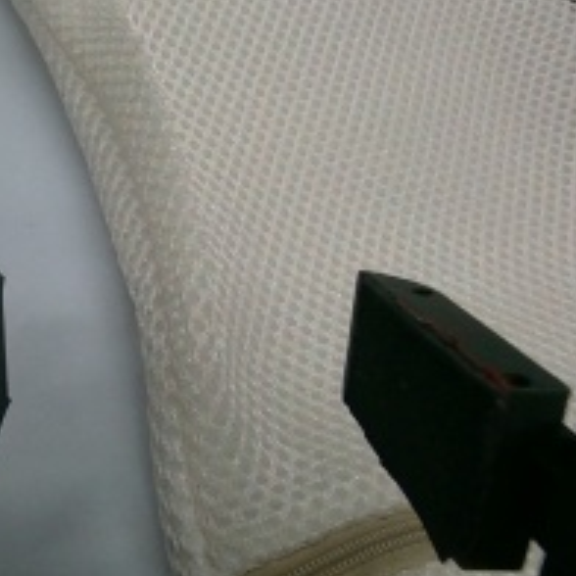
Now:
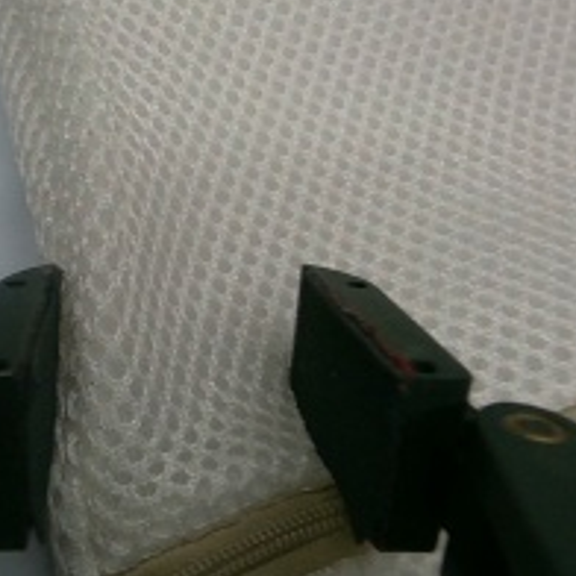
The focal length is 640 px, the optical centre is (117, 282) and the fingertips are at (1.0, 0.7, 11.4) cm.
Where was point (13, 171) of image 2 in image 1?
[110, 261]
